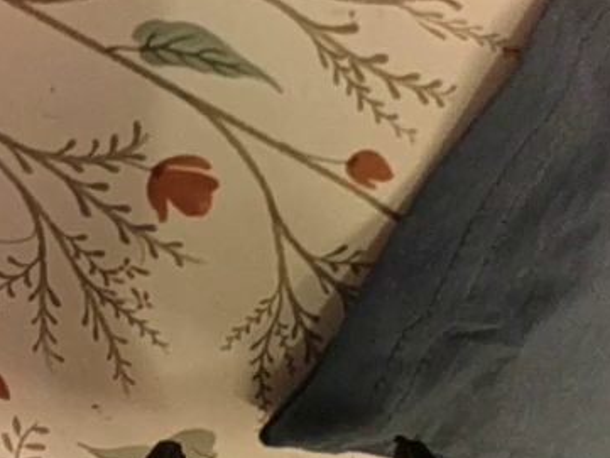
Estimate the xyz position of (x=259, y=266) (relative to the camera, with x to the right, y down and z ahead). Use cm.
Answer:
(-0.8, 0.7, 10.2)

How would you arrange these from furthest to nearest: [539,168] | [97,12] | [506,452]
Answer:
[506,452] → [539,168] → [97,12]

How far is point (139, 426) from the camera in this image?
0.111 metres

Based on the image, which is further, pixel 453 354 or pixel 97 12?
pixel 453 354

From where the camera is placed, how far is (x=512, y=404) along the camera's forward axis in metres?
0.124

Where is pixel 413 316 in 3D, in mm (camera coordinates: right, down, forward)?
(21, 17, 109)

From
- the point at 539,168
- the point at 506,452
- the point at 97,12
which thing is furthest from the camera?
the point at 506,452

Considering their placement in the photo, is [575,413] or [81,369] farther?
[575,413]

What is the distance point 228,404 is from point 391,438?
36 mm

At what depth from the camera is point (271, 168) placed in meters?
0.096

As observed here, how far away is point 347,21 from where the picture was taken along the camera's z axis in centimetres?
8.9

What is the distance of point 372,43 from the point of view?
91 mm

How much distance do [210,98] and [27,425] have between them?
0.077 m

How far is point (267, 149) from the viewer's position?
0.095 m

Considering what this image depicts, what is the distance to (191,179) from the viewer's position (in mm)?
94

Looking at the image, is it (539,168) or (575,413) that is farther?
(575,413)

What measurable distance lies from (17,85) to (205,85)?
3.1 centimetres

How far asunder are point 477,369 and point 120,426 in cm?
7.5

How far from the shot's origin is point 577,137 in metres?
0.102

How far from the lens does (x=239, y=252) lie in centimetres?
10.0

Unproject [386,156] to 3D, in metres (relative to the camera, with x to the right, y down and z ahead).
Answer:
(0.014, -0.013, 0.099)

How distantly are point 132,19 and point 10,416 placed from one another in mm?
83
